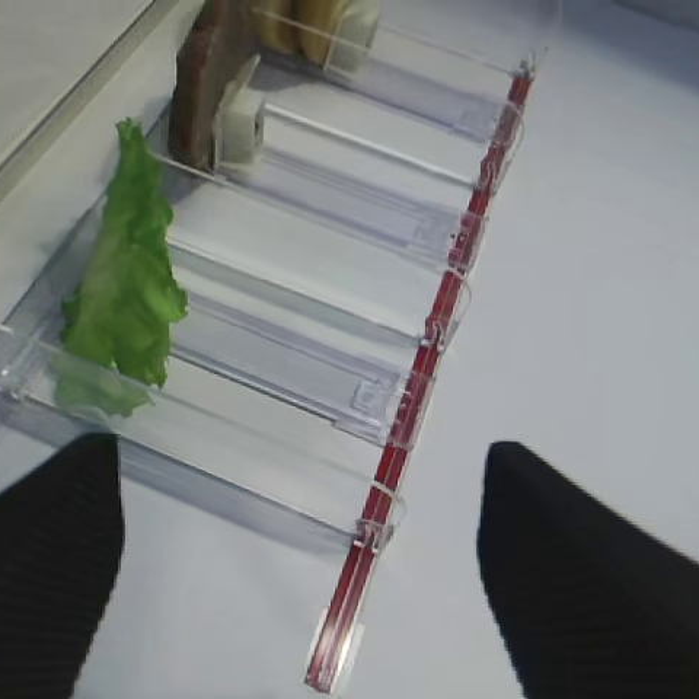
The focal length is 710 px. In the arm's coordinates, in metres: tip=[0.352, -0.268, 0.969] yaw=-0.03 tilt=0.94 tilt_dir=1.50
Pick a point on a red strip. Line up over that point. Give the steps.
Red strip: pixel (360, 561)
Spot straight below the gripper: (276, 638)
Error right in the picture ≈ 0.033 m
Error up in the picture ≈ 0.030 m
Picture right, in the arm's axes = (cos(yaw), sin(yaw)) = (cos(-0.03), sin(-0.03)) = (1.000, -0.030)
Picture up, in the arm's axes = (-sin(yaw), cos(yaw)) = (0.030, 1.000)
Move = error right × picture right + error up × picture up = 0.033 × (1.000, -0.030) + 0.030 × (0.030, 1.000) = (0.034, 0.029) m
New position = tip + move = (0.352, -0.268) + (0.034, 0.029) = (0.386, -0.239) m
Distance to move = √(0.034² + 0.029²) = 0.045 m
Lined up before the move (within 0.02 m)? 0.045 ≥ 0.02, so no
